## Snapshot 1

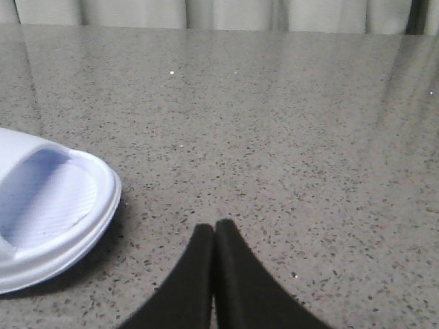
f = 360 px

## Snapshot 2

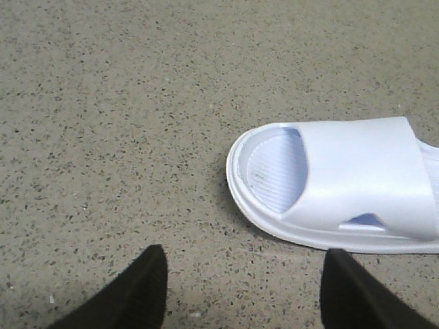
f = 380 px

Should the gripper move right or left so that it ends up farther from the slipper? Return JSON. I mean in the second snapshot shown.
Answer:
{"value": "left"}
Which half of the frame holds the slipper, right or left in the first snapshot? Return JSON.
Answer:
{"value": "left"}
